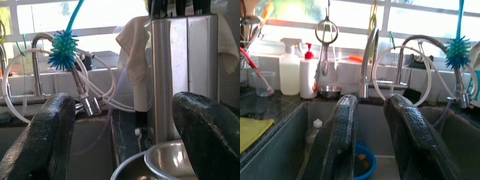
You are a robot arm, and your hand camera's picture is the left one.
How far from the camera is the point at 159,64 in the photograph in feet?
1.230

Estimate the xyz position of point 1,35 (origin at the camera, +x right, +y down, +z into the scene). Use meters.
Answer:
(-0.365, -0.166, 0.616)

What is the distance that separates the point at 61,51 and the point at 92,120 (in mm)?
237

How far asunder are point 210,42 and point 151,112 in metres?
0.164

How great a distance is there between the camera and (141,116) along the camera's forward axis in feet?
1.911

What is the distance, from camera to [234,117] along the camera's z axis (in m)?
0.072

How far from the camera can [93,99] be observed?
487 mm

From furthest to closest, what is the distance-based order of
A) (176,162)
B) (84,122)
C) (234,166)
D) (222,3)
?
(84,122)
(222,3)
(176,162)
(234,166)

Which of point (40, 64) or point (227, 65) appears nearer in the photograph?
point (227, 65)

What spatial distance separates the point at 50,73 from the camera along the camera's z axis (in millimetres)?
632

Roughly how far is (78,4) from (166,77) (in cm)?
31.3

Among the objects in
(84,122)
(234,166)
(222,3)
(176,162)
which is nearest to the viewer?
(234,166)

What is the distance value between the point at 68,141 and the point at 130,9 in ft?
2.087

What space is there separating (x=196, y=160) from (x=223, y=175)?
0.053 feet

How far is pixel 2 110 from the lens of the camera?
628 mm

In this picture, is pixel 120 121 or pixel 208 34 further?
pixel 120 121

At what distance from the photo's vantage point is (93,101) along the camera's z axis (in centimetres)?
48.5

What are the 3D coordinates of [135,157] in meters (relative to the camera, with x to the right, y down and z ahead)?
(0.023, 0.101, 0.322)

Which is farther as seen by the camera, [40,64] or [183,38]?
[40,64]

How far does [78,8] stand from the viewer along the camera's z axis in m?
0.521

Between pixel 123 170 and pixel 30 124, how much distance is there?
25.6cm

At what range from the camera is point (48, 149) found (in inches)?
2.35

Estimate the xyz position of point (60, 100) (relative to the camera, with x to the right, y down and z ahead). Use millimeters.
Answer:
(-26, 4, 89)
